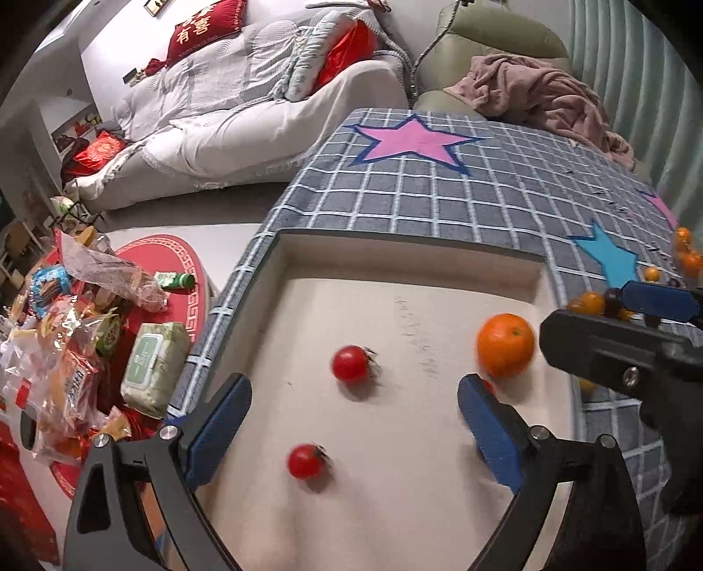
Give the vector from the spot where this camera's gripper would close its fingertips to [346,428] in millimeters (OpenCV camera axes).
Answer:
(-4, 39, 13)

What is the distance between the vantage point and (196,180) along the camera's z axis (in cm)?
107.4

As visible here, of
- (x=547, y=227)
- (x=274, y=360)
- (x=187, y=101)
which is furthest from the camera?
(x=187, y=101)

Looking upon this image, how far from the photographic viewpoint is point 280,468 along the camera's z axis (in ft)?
0.430

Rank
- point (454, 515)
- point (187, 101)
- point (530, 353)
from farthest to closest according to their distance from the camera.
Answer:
point (187, 101), point (530, 353), point (454, 515)

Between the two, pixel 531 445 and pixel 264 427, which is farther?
pixel 264 427

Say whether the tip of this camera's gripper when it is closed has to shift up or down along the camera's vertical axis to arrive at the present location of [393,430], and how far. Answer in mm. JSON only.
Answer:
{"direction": "down", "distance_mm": 39}

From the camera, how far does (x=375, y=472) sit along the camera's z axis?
12.7 cm

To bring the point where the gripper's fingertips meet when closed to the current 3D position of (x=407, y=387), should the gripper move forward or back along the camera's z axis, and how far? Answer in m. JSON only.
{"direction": "forward", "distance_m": 0.024}

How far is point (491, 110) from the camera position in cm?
60.8

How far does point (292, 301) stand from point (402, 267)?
0.086 m

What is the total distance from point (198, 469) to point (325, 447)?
0.088 m

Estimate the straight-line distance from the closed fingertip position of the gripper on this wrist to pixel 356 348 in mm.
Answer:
22

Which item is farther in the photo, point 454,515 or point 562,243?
point 562,243

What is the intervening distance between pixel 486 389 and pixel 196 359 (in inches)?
7.32

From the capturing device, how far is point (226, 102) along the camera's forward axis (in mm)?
1156

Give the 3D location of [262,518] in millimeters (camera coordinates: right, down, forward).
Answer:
(-53, 126, 113)

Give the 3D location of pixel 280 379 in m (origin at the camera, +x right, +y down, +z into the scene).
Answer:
(-0.047, 0.051, 0.165)

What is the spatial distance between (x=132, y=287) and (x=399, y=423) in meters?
0.562

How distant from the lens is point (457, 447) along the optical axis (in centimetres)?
13.0

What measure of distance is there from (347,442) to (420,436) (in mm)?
42

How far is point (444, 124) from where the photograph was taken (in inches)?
15.80

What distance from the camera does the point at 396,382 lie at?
0.515 ft

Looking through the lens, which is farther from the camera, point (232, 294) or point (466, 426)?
point (232, 294)

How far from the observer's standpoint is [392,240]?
0.190 meters

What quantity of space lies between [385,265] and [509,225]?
145 millimetres

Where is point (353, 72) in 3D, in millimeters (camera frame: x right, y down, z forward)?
(-5, -710, 622)
